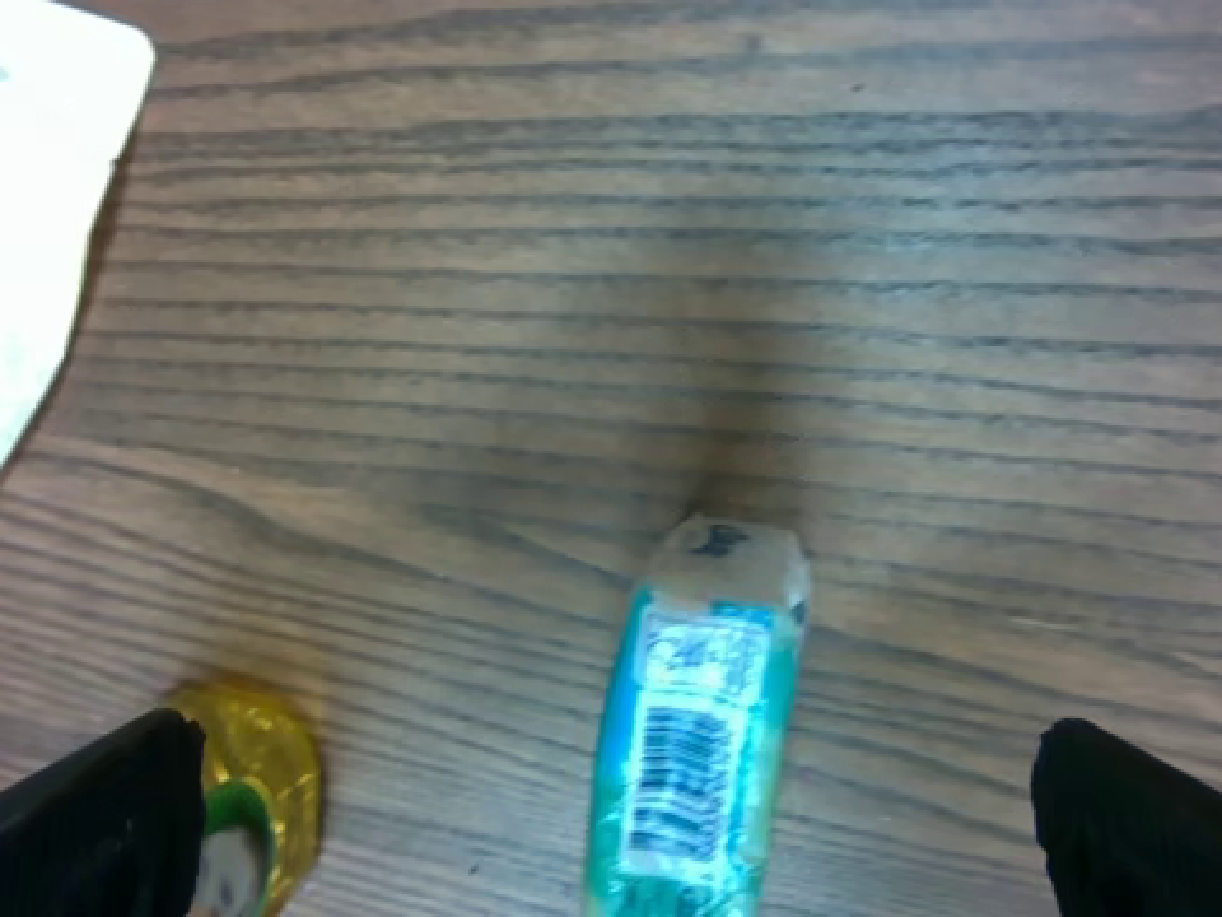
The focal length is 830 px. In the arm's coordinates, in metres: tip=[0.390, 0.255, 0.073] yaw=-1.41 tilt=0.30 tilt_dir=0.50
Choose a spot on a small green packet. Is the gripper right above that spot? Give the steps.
Small green packet: pixel (701, 696)
Where the gripper would land: (657, 668)
Gap right in the image ≈ 0.006 m
Gap up in the image ≈ -0.004 m
Image right, in the arm's axes = (cos(yaw), sin(yaw)) = (cos(-1.41), sin(-1.41)) = (0.160, -0.987)
Image up, in the arm's axes = (-sin(yaw), cos(yaw)) = (0.987, 0.160)
Move = gap right × image right + gap up × image up = 0.006 × (0.160, -0.987) + (-0.004) × (0.987, 0.160) = (-0.003, -0.007) m
Target = tip + move = (0.390, 0.255) + (-0.003, -0.007) = (0.387, 0.248) m
Length of the move = √((-0.003)² + (-0.007)²) = 0.008 m
Lined up (within 0.02 m)? 0.008 < 0.02, so yes
